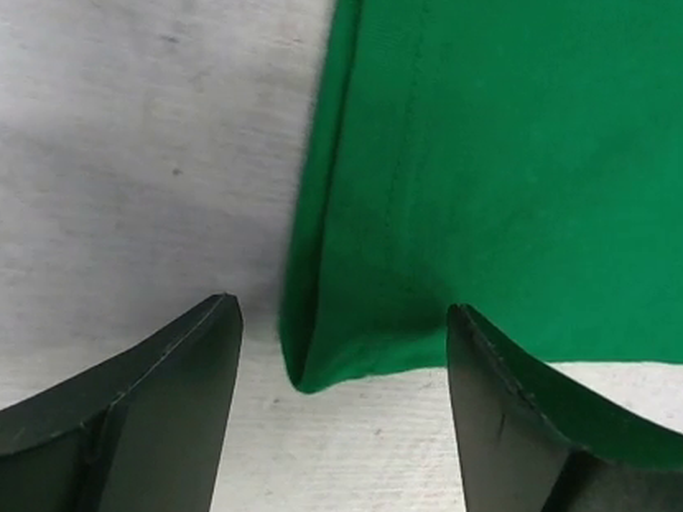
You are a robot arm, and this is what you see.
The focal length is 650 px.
Query: Identify the one closer to the camera: the spot at pixel [604, 420] or the spot at pixel [153, 260].
Result: The spot at pixel [604, 420]
Query: Between the spot at pixel [214, 45] and the spot at pixel [484, 107], which is further from where the shot was taken?
Result: The spot at pixel [484, 107]
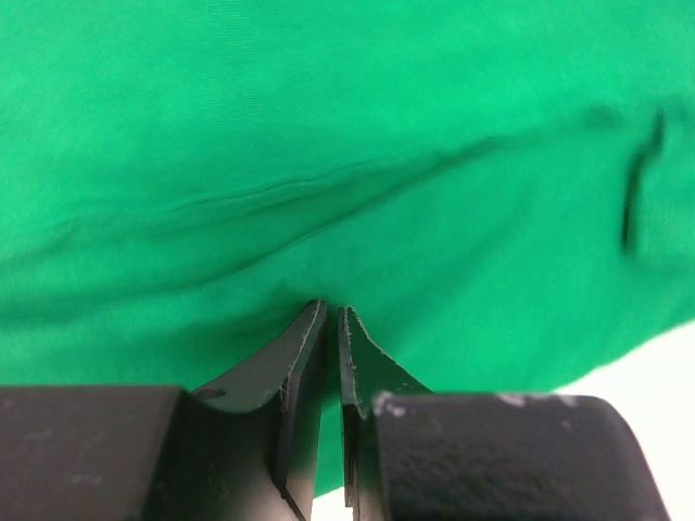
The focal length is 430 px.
Query: Identify the one closer to the camera: the spot at pixel [117, 337] or the spot at pixel [651, 188].
Result: The spot at pixel [117, 337]
Query: Between the spot at pixel [50, 105] and the spot at pixel [451, 109], which is further from where the shot was taken?
Result: The spot at pixel [451, 109]
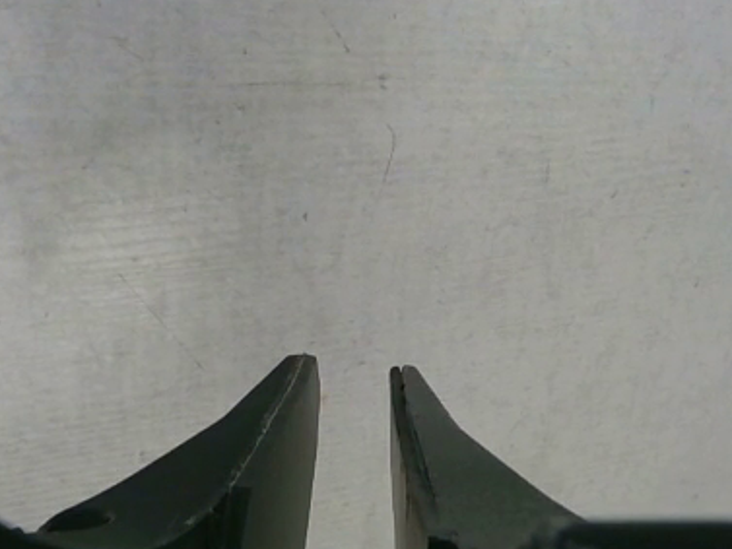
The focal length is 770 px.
Query: Identify the one closer to the camera: the spot at pixel [465, 348] or the spot at pixel [284, 22].
Result: The spot at pixel [284, 22]
Query: Between the spot at pixel [237, 482] and the spot at pixel [371, 210], which is further from where the shot was taken?
Result: The spot at pixel [371, 210]
